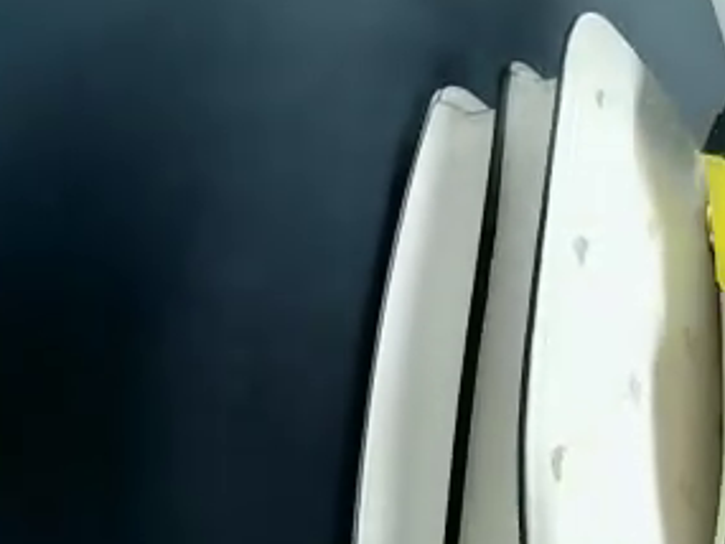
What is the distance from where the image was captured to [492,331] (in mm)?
125

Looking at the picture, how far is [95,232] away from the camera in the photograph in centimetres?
12.1

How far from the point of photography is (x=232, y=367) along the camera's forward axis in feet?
0.419

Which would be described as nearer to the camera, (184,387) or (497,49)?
(184,387)

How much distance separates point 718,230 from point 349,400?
0.112 metres

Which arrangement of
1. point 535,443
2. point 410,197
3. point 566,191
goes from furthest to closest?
point 410,197, point 566,191, point 535,443

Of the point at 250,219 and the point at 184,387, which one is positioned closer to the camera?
the point at 184,387

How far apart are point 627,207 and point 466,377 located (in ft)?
0.208

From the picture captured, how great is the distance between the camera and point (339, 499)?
0.425ft

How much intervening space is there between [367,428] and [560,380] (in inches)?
2.14

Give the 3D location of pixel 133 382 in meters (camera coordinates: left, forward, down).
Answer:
(0.054, 0.115, 0.022)

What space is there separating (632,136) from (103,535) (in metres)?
0.173

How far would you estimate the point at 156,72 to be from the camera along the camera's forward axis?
138mm

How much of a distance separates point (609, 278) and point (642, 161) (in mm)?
46

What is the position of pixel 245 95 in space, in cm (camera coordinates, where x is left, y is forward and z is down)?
(3.7, 15.0, -5.2)

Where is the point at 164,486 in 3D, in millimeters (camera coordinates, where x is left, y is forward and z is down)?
(48, 111, 44)

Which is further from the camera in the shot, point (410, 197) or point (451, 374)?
point (410, 197)

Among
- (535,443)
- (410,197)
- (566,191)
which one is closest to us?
(535,443)

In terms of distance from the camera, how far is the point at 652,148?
147mm

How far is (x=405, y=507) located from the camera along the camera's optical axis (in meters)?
0.125

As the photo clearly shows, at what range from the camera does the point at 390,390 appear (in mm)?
140

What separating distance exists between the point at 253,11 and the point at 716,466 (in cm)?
20.7

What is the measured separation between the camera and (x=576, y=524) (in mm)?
98
